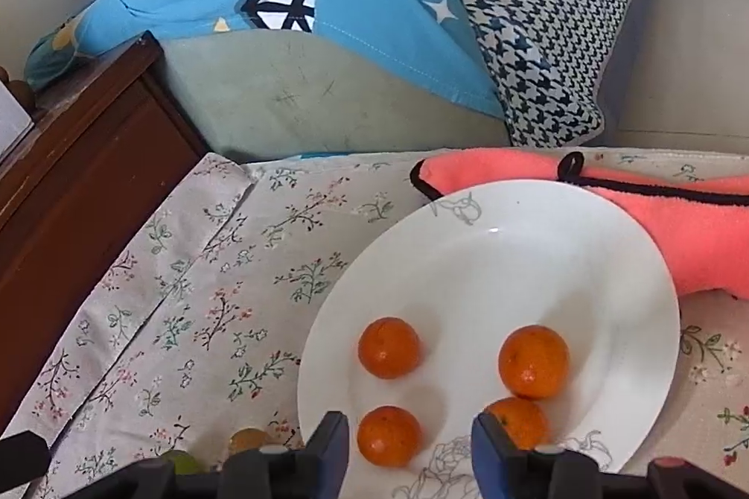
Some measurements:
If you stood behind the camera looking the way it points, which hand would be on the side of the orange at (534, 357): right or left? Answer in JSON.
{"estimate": "right"}
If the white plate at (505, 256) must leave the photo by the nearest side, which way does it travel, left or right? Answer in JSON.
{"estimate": "right"}
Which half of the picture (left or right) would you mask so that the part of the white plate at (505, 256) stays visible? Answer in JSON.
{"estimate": "left"}
